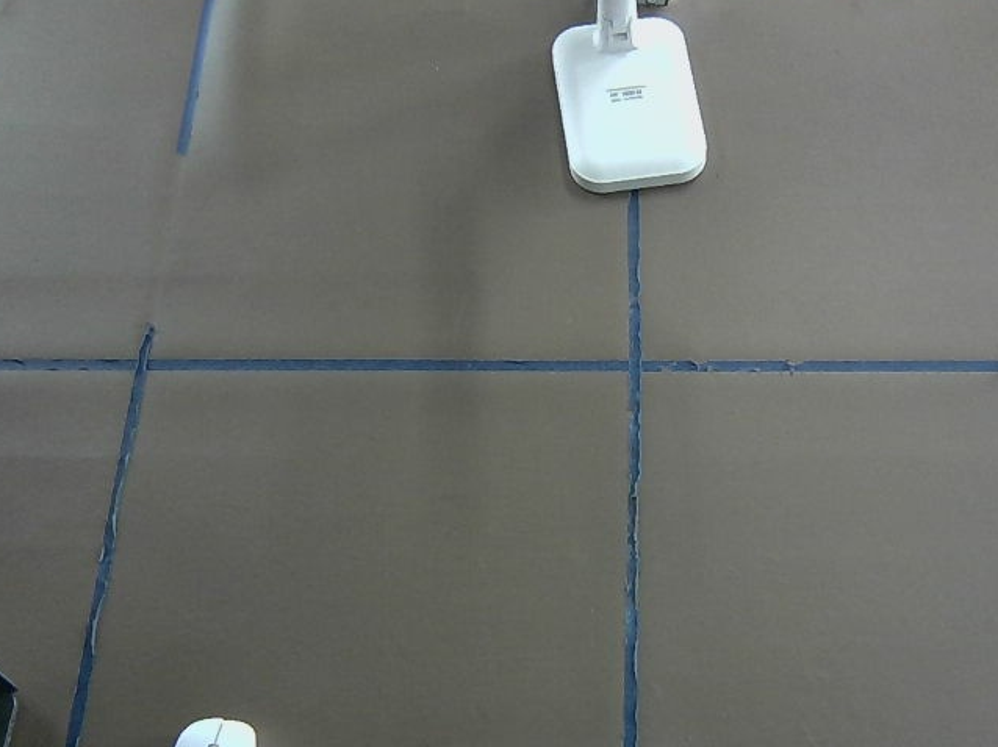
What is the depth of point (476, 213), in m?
0.950
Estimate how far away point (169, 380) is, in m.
0.892
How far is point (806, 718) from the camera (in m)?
0.800
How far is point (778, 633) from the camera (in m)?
0.822
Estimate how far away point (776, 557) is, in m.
0.844
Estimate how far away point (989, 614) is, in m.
0.828
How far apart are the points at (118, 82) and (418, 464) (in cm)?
48.4
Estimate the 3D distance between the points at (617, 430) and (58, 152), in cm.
57.4
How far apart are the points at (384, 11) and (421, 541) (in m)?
0.532
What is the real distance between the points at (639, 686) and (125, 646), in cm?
38.7
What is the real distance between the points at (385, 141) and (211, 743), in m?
0.542
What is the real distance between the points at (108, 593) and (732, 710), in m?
0.481
